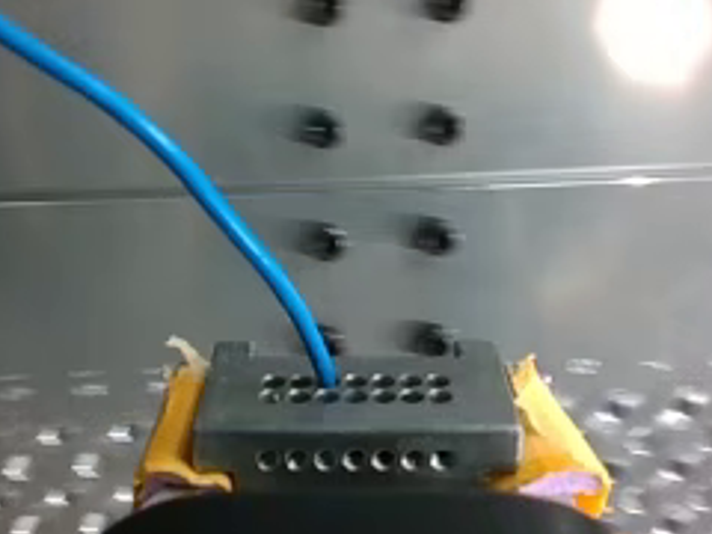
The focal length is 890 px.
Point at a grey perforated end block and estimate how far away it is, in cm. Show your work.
Position in the image: (416, 422)
Endpoints: (197, 415), (514, 415)
Size in the image = 514 - 197 = 317 px
Actual size: about 3.9 cm
Distance from the camera = focal length * actual size / size in the image = 890 * 3.9 / 317 = 10.9 cm
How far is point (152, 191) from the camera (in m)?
0.23
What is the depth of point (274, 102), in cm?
22.7
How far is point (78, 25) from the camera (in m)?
0.22
